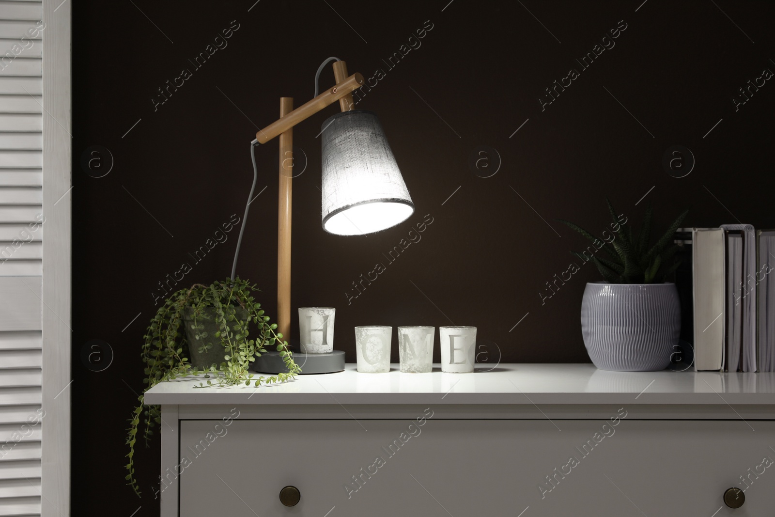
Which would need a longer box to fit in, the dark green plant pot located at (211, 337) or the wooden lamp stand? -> wooden lamp stand
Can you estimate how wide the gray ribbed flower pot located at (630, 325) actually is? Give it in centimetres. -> 14.7
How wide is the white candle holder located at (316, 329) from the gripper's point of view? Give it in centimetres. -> 5.1
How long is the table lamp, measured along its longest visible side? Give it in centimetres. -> 41.7
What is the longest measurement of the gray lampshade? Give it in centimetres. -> 17.2
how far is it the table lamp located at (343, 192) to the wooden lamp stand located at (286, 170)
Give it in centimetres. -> 14.2
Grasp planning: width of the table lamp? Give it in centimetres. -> 22.9
